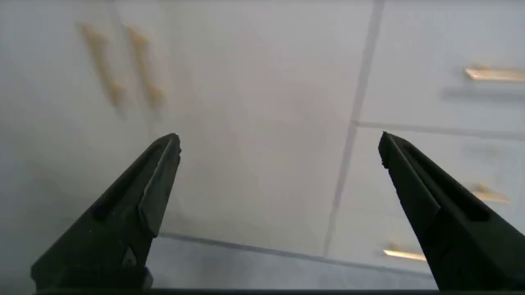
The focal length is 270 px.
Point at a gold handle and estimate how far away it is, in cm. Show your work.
Location: (95, 40)
Endpoints: (89, 25), (119, 102)
Size in the image = sqrt((119 - 89)^2 + (102 - 25)^2) = 83 px
True size: about 16.1 cm
Distance = focal length * true size / size in the image = 270 * 16.1 / 83 = 52.4 cm
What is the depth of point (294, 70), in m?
0.48
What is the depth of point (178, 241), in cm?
87.6
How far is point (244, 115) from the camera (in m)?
0.56
